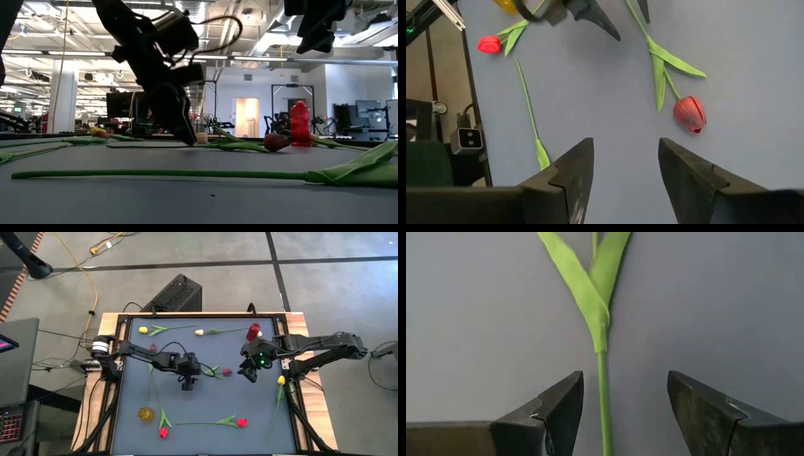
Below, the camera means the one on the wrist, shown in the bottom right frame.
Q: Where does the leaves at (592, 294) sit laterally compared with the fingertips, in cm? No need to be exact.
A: 2 cm to the left.
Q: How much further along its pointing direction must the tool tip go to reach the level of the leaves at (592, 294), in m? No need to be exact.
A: Around 0.04 m to go.
